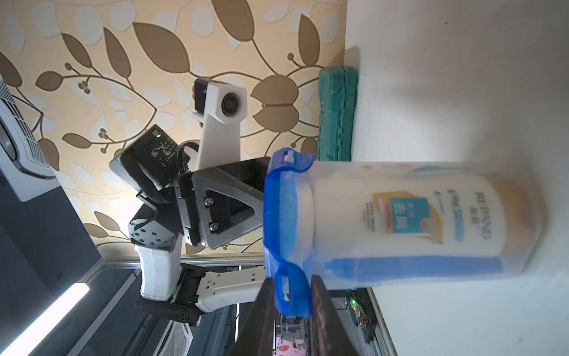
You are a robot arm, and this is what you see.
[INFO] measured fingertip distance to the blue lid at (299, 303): 0.01m
